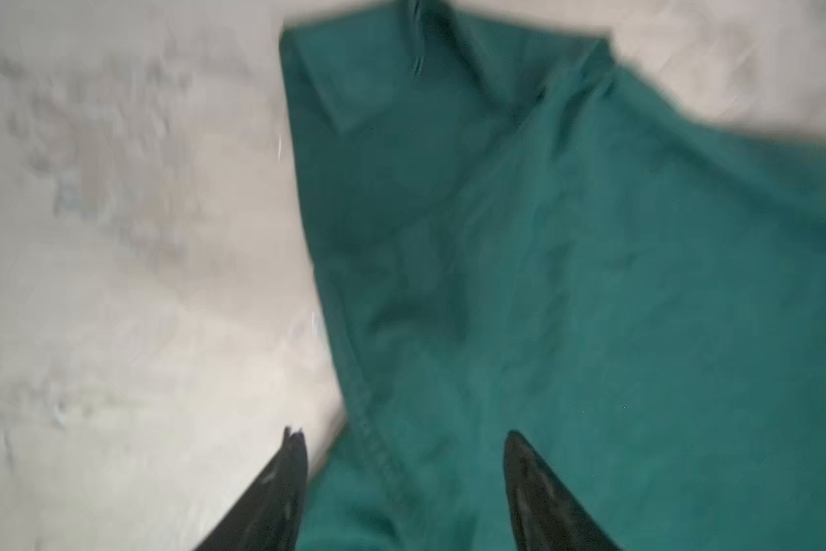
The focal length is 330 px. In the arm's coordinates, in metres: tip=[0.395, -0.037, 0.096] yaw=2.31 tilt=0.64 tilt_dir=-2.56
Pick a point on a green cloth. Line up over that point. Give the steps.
Green cloth: pixel (605, 276)
Spot straight below the gripper: (385, 388)
Error right in the image ≈ 0.131 m
Error up in the image ≈ 0.058 m
Image right, in the arm's axes = (cos(yaw), sin(yaw)) = (cos(2.31), sin(2.31)) = (-0.674, 0.739)
Image up, in the arm's axes = (-sin(yaw), cos(yaw)) = (-0.739, -0.674)
Move = error right × image right + error up × image up = 0.131 × (-0.674, 0.739) + 0.058 × (-0.739, -0.674) = (-0.131, 0.058) m
Goal = tip + move = (0.395, -0.037) + (-0.131, 0.058) = (0.264, 0.021) m
Length of the move = √((-0.131)² + 0.058²) = 0.143 m
Lined up before the move (within 0.02 m)? 0.143 ≥ 0.02, so no
